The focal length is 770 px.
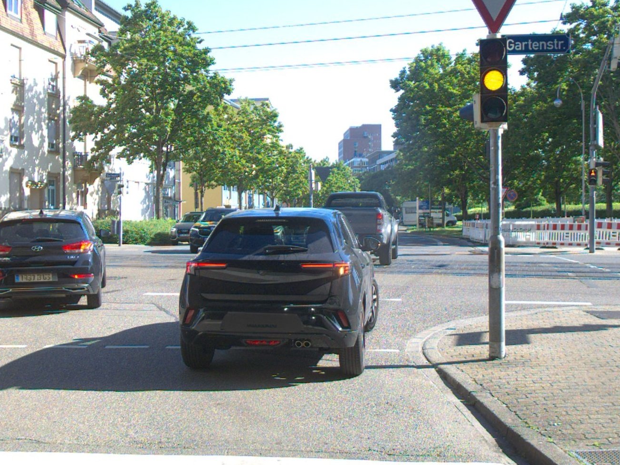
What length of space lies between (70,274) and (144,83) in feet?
106

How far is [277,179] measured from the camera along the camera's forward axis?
79.4 meters

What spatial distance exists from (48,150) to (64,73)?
5.30 metres

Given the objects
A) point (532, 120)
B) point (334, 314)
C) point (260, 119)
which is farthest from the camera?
point (260, 119)

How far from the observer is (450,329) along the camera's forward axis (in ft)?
33.2

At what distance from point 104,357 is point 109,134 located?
39958 mm

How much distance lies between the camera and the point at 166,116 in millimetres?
42290

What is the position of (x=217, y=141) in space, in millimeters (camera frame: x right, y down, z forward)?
(-5638, -5263, 46422)

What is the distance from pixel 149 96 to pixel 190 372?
35.6 metres

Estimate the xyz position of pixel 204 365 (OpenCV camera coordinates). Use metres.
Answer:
(-0.99, 1.18, 7.15)

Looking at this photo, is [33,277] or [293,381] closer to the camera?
[293,381]

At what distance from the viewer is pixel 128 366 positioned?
7.69m

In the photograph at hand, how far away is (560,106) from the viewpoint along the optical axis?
1651 inches

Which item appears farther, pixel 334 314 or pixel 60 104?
pixel 60 104

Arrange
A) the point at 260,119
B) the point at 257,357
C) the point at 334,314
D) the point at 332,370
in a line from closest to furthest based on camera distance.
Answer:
the point at 334,314 → the point at 332,370 → the point at 257,357 → the point at 260,119

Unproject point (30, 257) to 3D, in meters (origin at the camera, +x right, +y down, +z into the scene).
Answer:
(-4.05, 0.35, 10.93)

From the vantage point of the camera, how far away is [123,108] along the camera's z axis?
138ft

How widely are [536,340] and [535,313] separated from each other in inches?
99.3

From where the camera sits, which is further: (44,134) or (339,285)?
(44,134)

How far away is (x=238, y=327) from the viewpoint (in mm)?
6766

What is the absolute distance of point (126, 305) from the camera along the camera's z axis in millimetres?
12149

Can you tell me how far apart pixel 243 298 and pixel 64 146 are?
4433 centimetres

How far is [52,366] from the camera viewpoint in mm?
7615
